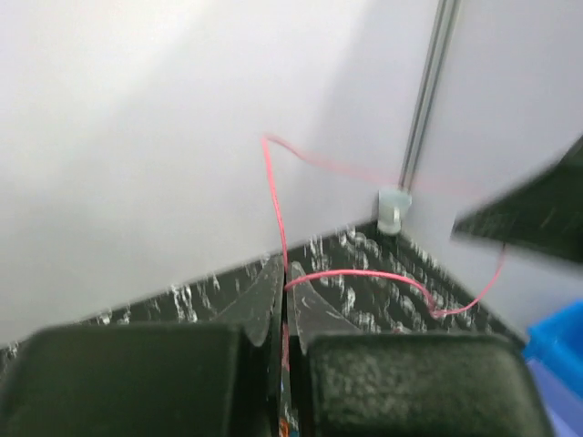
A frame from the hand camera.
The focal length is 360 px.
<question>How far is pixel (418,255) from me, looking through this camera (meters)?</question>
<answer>roughly 0.915 m</answer>
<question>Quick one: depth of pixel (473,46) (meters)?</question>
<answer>roughly 0.706 m</answer>
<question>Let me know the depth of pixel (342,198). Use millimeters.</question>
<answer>roughly 919 mm</answer>
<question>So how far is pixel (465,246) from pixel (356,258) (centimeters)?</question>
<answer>roughly 26.5 cm</answer>
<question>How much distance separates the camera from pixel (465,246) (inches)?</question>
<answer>roughly 34.1 in</answer>
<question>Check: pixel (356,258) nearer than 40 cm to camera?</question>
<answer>no</answer>
